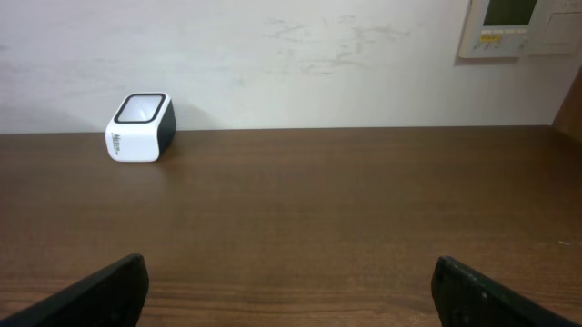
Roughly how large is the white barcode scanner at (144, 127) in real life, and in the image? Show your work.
Real size: about 11.6 cm
Endpoints: (106, 127), (175, 127)
Apparent size = 175 - 106 = 69 px
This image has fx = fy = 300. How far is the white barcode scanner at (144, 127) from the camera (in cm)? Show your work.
Depth = focal length * real size / apparent size = 300 * 11.6 / 69 = 50.4 cm
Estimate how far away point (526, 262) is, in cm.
31.0
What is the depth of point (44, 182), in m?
0.461
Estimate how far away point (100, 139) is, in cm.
59.6
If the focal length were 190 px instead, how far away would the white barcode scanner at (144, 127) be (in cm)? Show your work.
Depth = focal length * real size / apparent size = 190 * 11.6 / 69 = 31.9 cm
